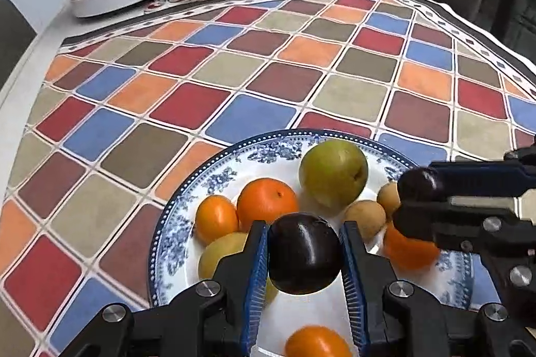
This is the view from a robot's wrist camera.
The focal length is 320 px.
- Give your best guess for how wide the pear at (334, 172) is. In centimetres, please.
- About 4.6 centimeters
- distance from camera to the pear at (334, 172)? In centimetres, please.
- About 20.6 centimeters
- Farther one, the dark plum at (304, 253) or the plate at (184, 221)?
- The plate
